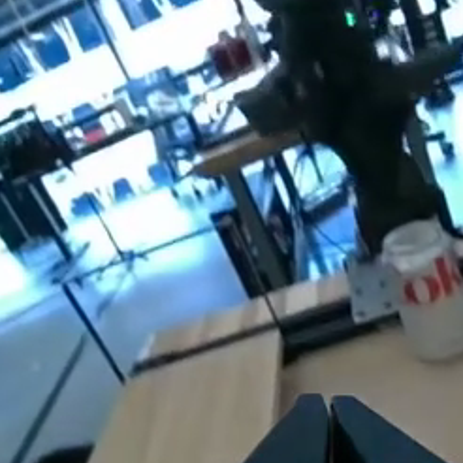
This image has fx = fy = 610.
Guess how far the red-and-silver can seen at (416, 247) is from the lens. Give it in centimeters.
~54.5 cm
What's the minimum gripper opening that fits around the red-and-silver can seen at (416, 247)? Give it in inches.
~2.4 in
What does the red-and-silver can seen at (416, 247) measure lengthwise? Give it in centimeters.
~13.1 cm
